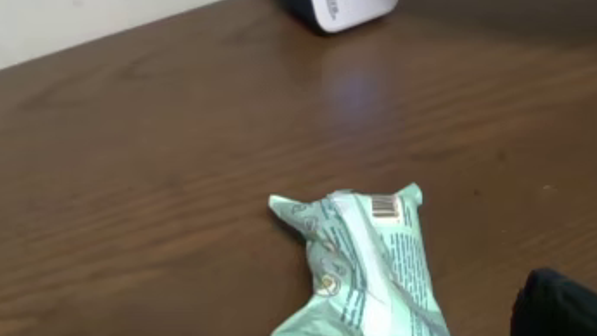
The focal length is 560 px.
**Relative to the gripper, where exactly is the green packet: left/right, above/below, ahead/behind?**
5.2 cm to the right / 11.2 cm down / 9.5 cm forward

